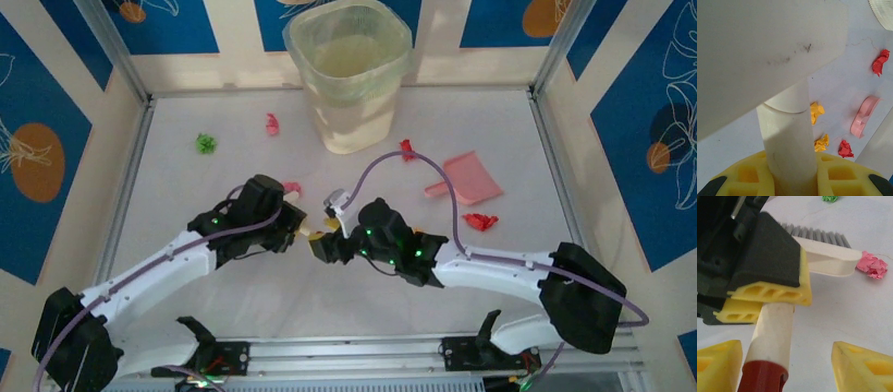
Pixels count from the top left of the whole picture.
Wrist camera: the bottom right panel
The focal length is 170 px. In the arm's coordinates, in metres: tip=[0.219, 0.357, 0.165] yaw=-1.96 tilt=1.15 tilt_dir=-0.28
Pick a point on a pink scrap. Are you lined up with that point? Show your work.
Pink scrap: pixel (872, 264)
Spot straight below the gripper: (787, 348)
Error right in the picture: about 0.105 m
Error up in the picture: about 0.157 m
Picture right, in the arm's axes = (cos(yaw), sin(yaw)) = (cos(-1.96), sin(-1.96)) = (-0.379, -0.925)
Picture up, in the arm's axes = (-sin(yaw), cos(yaw)) = (0.925, -0.379)
Move = error right * picture right + error up * picture up = 0.105 * (-0.379, -0.925) + 0.157 * (0.925, -0.379) = (0.105, -0.157) m
New position = tip + move = (0.219, 0.357) + (0.105, -0.157) = (0.324, 0.200) m
Length of the move = sqrt(0.105^2 + (-0.157)^2) = 0.189 m
Lined up (within 0.02 m)? 0.189 >= 0.02, so no
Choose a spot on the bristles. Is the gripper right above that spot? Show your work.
Bristles: pixel (819, 236)
Spot straight below the gripper: (787, 348)
Error right in the picture: about 0.031 m
Error up in the picture: about 0.139 m
Picture right, in the arm's axes = (cos(yaw), sin(yaw)) = (cos(-1.96), sin(-1.96)) = (-0.379, -0.925)
Picture up, in the arm's axes = (-sin(yaw), cos(yaw)) = (0.925, -0.379)
Move = error right * picture right + error up * picture up = 0.031 * (-0.379, -0.925) + 0.139 * (0.925, -0.379) = (0.117, -0.081) m
New position = tip + move = (0.219, 0.357) + (0.117, -0.081) = (0.336, 0.276) m
Length of the move = sqrt(0.117^2 + (-0.081)^2) = 0.142 m
Lined up (within 0.02 m)? 0.142 >= 0.02, so no
